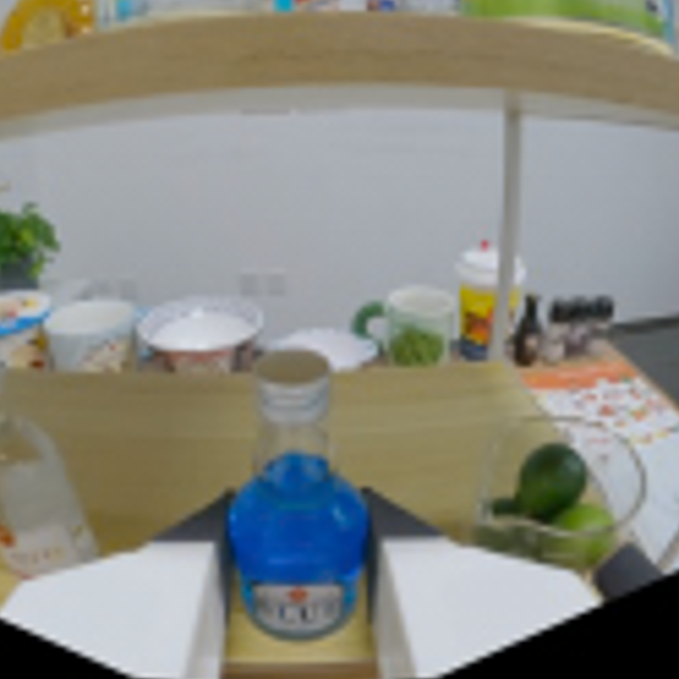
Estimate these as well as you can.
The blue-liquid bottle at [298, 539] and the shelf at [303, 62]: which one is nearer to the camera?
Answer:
the shelf
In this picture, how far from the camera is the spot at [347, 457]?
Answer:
approximately 23.0 cm
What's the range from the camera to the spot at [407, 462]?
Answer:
approximately 22.5 cm
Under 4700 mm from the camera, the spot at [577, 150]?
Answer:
yes
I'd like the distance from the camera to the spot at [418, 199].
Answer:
approximately 191.7 cm
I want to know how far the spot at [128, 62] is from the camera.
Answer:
approximately 5.3 cm
